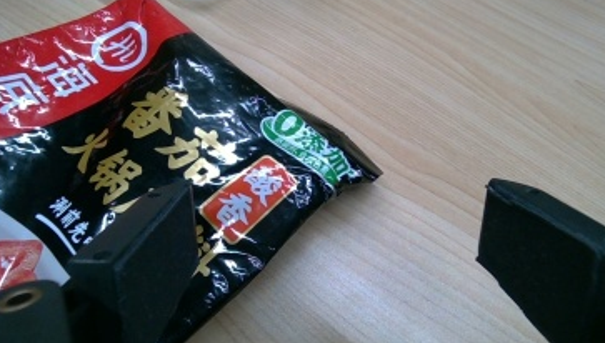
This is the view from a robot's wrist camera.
### Work out how far the surface at <555, 74> is from the camera's viewpoint.
26.6 centimeters

### What distance separates the surface at <535, 9> from the camera?
32.4 centimeters

### How far away from the viewer does the surface at <257, 298> sit?
13.8 centimeters

